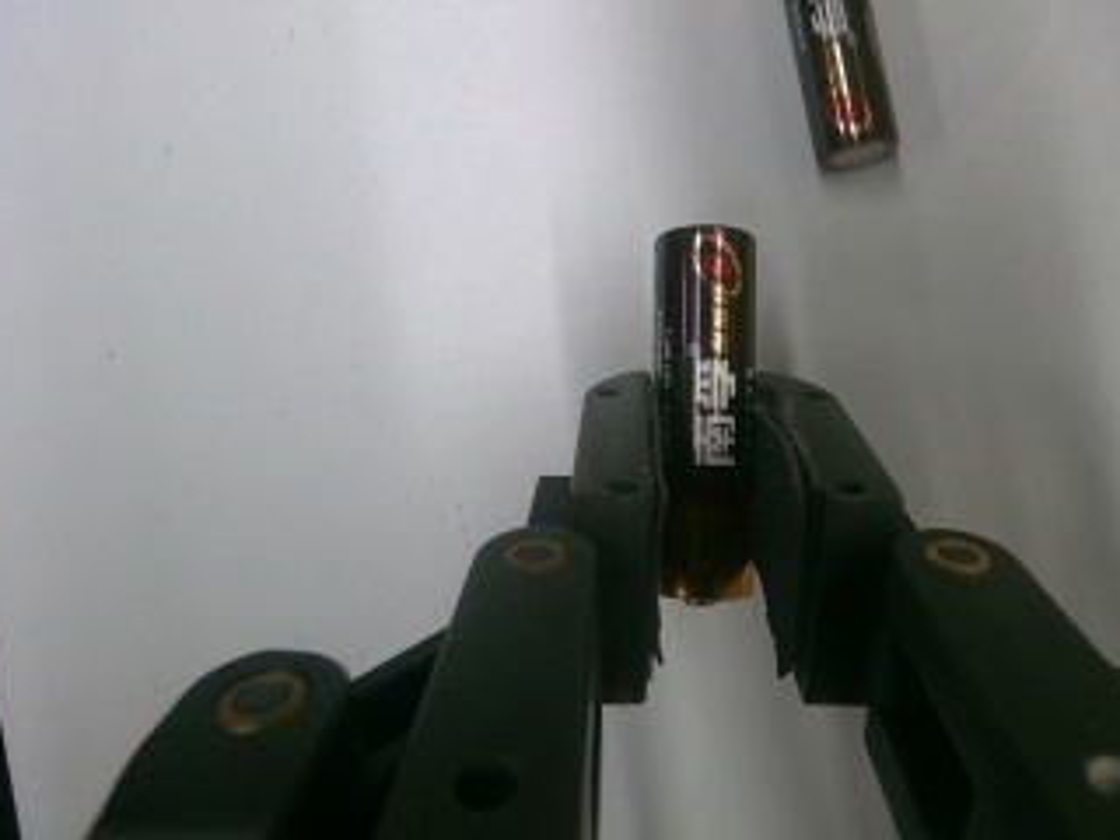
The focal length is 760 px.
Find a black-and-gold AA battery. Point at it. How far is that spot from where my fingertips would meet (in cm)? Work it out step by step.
Where the fingertips would meet: at (703, 464), depth ≈ 11.2 cm
Black-and-gold AA battery: at (708, 253), depth ≈ 9.6 cm
Ahead = object depth − fingertip depth = 9.6 − 11.2 = -1.6 cm
Right of the fingertips ≈ 0.0 cm
Down from the fingertips ≈ -2.8 cm
Straight-line distance = √(ahead² + right² + down²) = √((-1.6)² + 0.0² + (-2.8)²) = 3.2 cm
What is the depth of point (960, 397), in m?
0.135
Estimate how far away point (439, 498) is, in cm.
13.2
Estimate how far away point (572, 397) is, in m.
0.133
